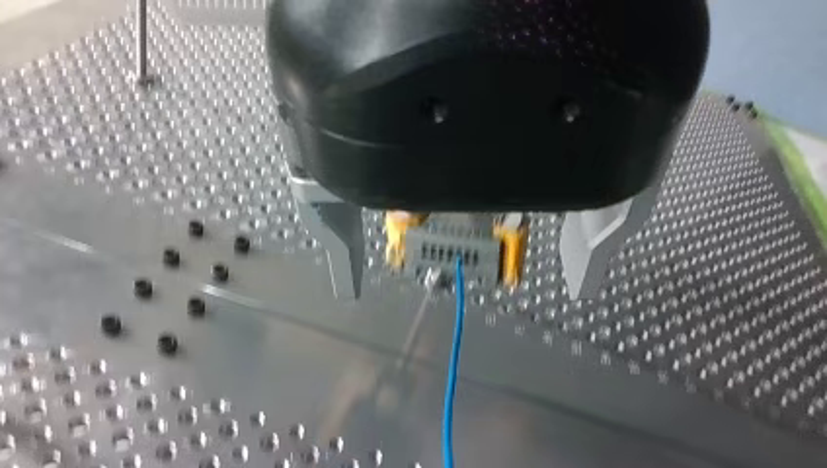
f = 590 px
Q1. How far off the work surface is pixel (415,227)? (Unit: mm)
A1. 89 mm.

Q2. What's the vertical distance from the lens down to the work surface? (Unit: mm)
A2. 260 mm.

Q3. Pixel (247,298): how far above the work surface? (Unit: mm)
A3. 0 mm.

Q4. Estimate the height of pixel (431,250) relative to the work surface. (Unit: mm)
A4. 80 mm.

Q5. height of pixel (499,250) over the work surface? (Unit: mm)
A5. 95 mm.

